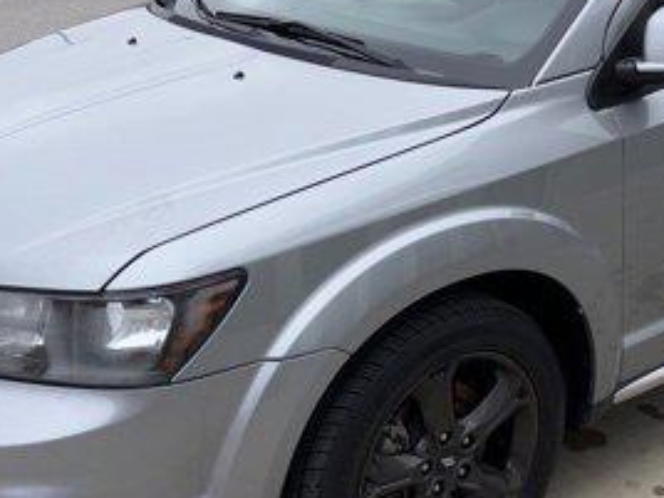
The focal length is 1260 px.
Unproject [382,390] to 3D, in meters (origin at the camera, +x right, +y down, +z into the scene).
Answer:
(0.11, 0.29, 2.61)

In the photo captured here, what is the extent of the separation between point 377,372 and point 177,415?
430 millimetres

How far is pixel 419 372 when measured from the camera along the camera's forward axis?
105 inches

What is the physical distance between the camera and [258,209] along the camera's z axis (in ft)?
8.16

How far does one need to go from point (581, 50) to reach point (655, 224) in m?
0.49

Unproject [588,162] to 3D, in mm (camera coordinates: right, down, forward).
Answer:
(596, -202, 2892)

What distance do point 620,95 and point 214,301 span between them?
1.15 meters

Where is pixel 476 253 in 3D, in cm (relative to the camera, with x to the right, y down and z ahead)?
(31, 1, 269)

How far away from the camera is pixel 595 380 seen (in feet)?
10.2

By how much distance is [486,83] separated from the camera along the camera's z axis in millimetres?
2893

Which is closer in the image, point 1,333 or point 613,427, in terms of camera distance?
point 1,333

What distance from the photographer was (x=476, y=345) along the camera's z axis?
109 inches

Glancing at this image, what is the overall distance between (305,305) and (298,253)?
10 cm

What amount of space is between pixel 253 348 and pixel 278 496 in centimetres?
34

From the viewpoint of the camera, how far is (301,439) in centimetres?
257

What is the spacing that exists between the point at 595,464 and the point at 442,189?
126 cm

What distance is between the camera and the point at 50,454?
92.6 inches

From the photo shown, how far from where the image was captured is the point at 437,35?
314 cm

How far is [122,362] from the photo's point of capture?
2394 mm
